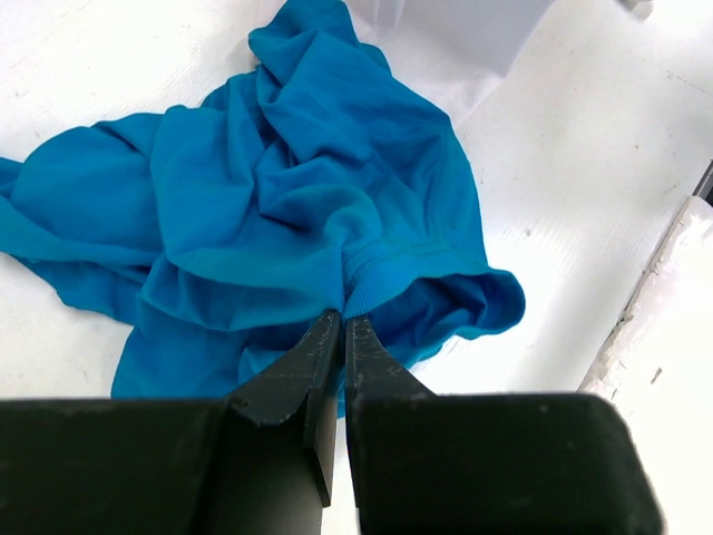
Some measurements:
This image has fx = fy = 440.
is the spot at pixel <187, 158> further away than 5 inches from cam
Yes
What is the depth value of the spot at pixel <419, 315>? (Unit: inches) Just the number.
13.3
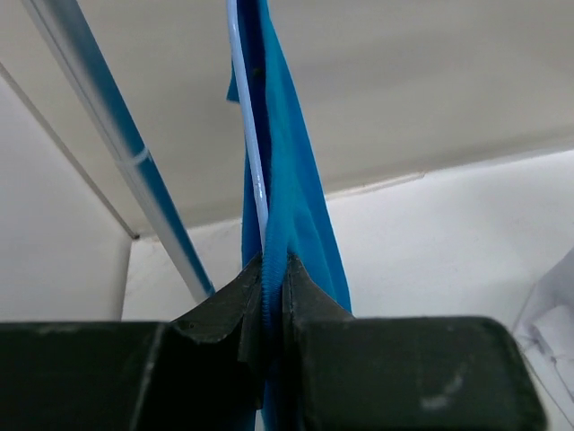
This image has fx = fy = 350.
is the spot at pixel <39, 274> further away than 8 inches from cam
Yes
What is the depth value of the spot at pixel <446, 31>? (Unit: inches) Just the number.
21.0
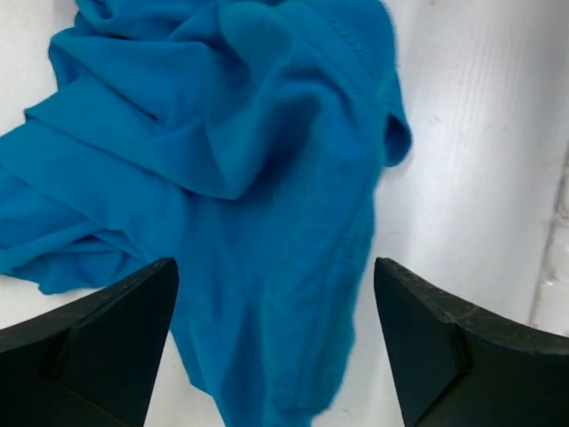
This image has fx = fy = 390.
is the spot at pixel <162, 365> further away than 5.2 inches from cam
Yes
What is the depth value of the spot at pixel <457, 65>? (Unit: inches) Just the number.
11.2
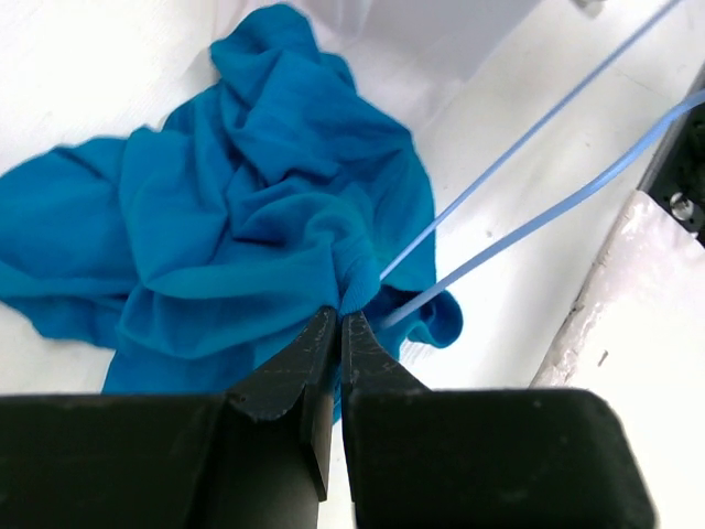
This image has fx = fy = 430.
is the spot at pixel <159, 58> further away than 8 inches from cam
Yes
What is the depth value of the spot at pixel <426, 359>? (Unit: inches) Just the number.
15.1
